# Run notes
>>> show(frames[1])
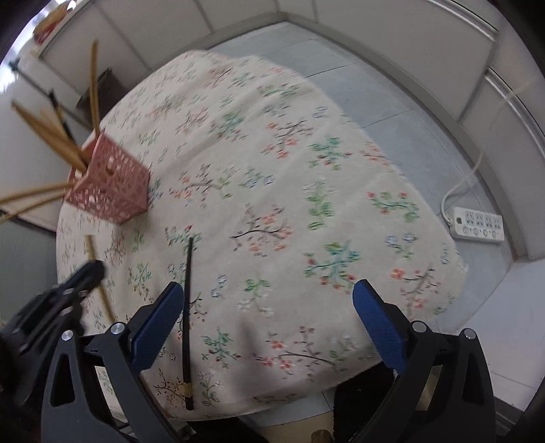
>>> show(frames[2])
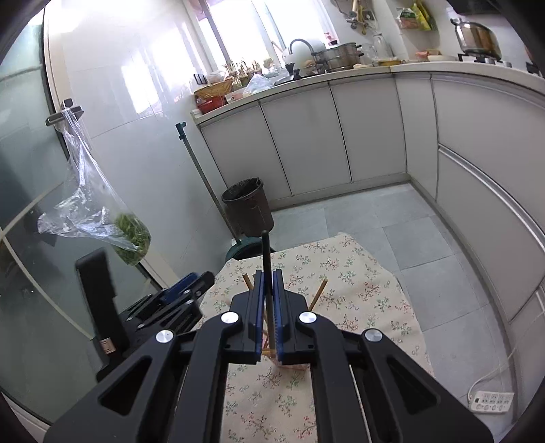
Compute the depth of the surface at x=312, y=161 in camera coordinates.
~122.4cm.

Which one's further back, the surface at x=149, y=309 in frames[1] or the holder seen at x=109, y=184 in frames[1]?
The holder seen at x=109, y=184 in frames[1].

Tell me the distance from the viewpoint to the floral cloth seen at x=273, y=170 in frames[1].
~20.8cm.

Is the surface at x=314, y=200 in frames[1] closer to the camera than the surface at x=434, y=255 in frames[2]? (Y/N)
Y.

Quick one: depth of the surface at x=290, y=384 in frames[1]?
~14.8cm.

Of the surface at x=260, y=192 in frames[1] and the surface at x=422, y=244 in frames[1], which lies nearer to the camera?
The surface at x=422, y=244 in frames[1].

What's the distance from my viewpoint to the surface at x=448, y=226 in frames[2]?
~79.3cm.

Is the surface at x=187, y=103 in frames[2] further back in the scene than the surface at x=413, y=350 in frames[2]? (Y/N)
Y.

